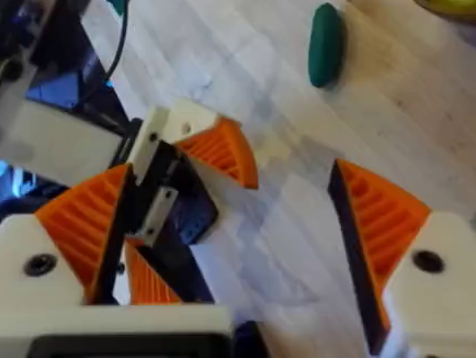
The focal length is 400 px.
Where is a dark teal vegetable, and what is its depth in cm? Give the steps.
Location: (326, 43)
Edges: (322, 86), (331, 5)
Span in the image = √((331 − 322)² + (86 − 5)²) = 81 px
Physical span ≈ 8.7 cm
Distance = focal length × physical span / span in the image = 400 × 8.7 / 81 = 43.0 cm
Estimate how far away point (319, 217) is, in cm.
42.3
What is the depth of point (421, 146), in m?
0.362
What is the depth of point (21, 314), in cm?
11.5
